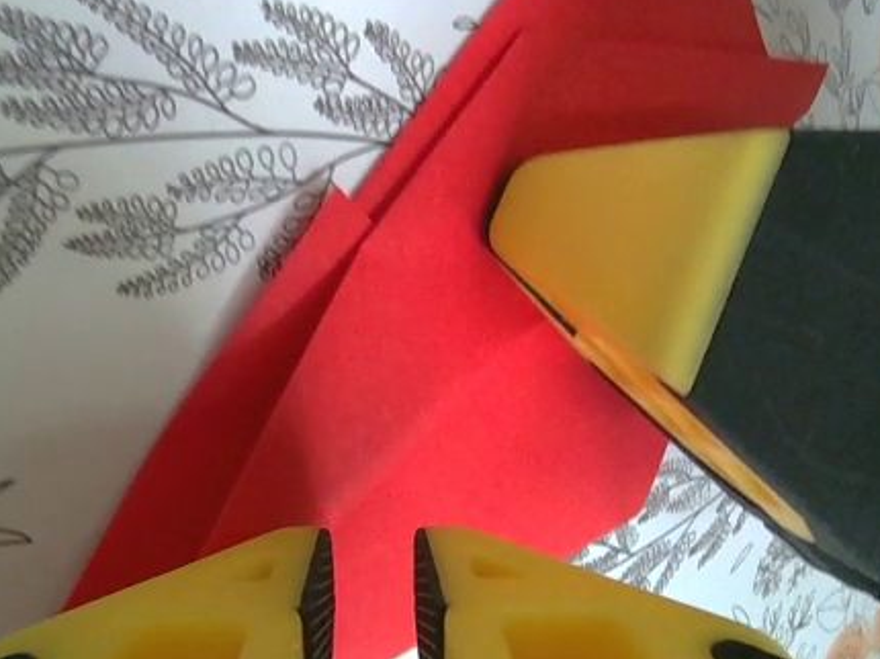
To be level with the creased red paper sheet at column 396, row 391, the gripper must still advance 3 cm.
